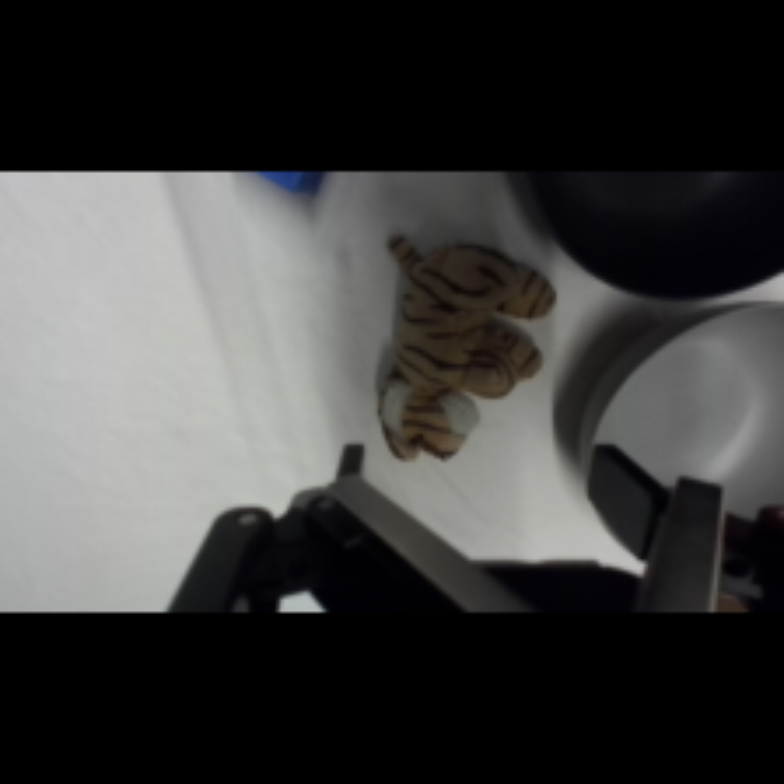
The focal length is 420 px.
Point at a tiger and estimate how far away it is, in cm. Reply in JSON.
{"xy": [449, 341], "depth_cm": 26.0}
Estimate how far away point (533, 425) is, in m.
0.31
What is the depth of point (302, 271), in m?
0.28
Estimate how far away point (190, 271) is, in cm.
27.6
